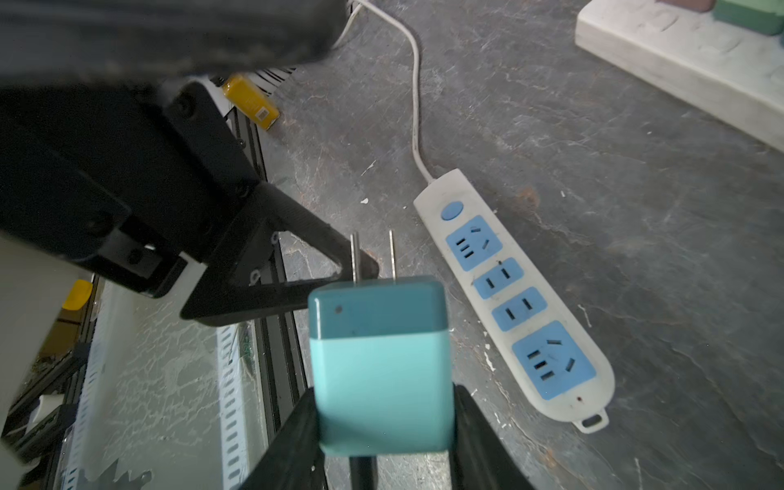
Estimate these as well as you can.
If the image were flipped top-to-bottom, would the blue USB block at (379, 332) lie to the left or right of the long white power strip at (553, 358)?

left

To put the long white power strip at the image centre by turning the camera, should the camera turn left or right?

right

